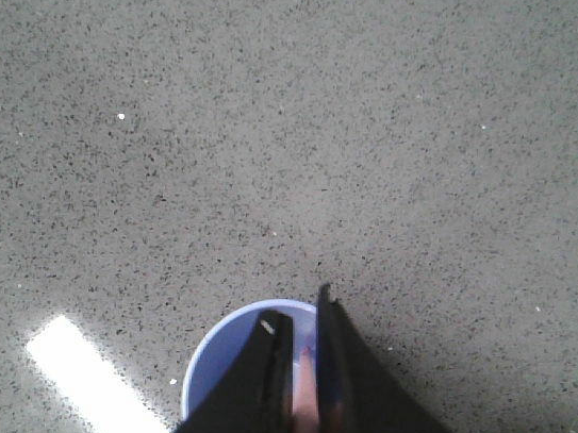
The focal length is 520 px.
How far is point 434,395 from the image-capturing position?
0.320 m

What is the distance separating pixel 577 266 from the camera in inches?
13.80

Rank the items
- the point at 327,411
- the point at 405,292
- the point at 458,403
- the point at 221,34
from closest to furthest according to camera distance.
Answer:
the point at 327,411
the point at 458,403
the point at 405,292
the point at 221,34

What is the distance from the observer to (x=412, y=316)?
1.105ft

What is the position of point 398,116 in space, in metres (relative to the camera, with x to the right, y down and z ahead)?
(0.082, -0.075, 0.390)

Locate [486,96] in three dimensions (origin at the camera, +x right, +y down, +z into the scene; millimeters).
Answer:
(150, -91, 397)

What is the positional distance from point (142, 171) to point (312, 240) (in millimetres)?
130

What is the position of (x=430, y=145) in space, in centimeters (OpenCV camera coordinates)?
(10.3, -5.2, 38.2)

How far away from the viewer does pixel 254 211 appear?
0.361 m

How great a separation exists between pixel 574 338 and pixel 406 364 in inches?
4.27

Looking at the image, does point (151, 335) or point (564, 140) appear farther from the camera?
point (564, 140)

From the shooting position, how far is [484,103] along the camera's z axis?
1.296ft

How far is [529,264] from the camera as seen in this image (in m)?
0.351

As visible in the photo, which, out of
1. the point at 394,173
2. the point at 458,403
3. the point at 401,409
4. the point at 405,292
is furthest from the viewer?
the point at 394,173

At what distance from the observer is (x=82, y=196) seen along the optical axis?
14.28 inches

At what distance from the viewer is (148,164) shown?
373 mm

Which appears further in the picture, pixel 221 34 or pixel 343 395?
pixel 221 34

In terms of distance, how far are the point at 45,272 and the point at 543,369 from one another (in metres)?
0.320

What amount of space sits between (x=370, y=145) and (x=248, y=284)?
13.5 centimetres

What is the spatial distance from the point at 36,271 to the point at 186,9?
0.233 m

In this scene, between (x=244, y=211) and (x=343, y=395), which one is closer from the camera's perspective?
(x=343, y=395)

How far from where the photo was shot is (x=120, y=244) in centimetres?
35.1

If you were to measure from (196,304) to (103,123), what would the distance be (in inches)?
6.00
